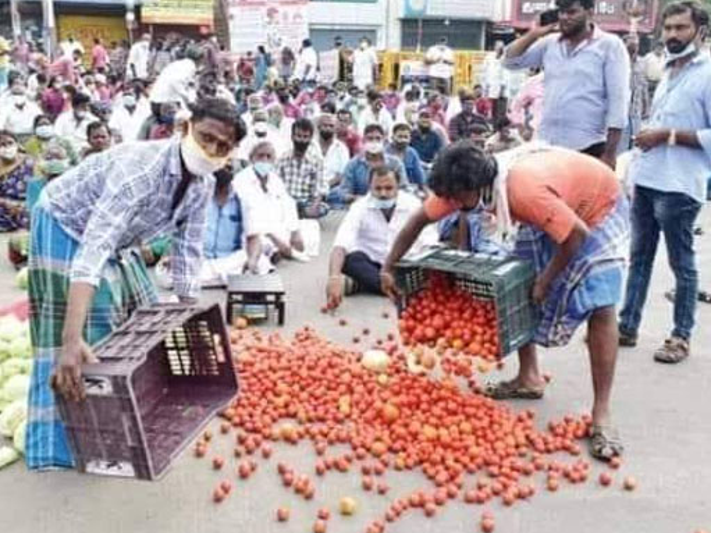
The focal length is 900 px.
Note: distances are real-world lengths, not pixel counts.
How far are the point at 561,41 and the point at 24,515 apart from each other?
4012 millimetres

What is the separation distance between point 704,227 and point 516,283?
6.67 metres

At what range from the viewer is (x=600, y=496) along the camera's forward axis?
3.98 meters

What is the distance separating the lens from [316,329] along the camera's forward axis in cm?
638

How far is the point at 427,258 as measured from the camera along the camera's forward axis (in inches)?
170

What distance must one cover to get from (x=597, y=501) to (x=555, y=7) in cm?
302

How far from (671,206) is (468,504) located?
2.34 metres

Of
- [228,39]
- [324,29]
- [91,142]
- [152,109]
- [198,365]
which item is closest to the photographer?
[198,365]

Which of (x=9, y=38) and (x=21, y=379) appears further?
(x=9, y=38)

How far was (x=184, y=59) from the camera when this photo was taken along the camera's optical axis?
11848 mm

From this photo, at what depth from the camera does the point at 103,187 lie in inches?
138

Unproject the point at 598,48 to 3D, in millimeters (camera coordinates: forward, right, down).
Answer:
(5425, 1463, -1313)

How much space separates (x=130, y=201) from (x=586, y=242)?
2.09 m

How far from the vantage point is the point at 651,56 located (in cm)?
1615

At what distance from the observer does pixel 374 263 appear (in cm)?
716

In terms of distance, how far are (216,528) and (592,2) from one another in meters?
3.61

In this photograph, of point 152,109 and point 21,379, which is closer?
point 21,379

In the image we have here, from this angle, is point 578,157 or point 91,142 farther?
point 91,142

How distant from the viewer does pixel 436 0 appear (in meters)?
32.5

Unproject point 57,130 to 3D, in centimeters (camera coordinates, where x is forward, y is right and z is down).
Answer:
(1130, -380, -174)

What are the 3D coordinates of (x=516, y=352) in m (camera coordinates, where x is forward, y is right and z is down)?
(5.33, 0.95, 0.51)

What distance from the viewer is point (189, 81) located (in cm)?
1152

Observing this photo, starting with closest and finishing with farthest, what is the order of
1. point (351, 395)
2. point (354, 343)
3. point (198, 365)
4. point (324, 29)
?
point (198, 365)
point (351, 395)
point (354, 343)
point (324, 29)
